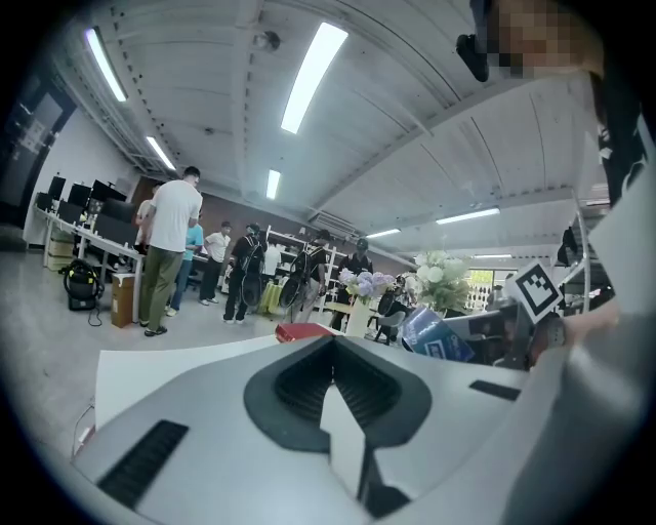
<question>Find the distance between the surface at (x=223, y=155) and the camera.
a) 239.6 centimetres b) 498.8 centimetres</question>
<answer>a</answer>
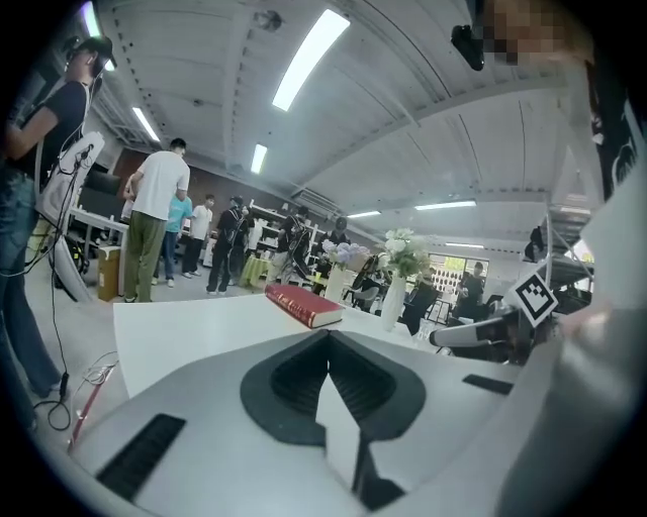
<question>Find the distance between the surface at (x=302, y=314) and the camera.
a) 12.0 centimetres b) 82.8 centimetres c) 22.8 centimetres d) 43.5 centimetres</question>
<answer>d</answer>
